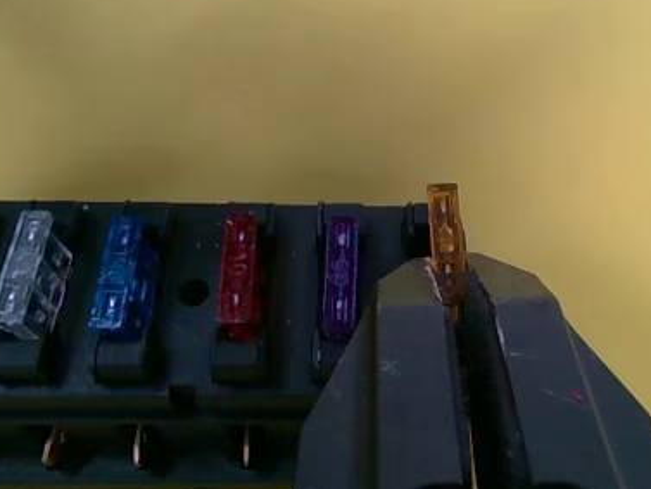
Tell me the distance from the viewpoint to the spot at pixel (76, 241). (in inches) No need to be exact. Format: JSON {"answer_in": 5}
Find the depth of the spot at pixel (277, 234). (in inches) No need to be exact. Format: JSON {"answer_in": 5}
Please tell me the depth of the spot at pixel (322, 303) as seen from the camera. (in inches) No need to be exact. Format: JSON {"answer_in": 4}
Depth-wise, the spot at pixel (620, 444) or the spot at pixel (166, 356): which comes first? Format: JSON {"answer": "spot at pixel (620, 444)"}
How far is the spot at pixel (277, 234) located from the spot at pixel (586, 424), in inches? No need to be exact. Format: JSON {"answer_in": 3}
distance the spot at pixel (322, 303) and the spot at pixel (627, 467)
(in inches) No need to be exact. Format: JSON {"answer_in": 2}
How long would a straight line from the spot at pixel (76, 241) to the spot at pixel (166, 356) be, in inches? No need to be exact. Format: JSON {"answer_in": 1}
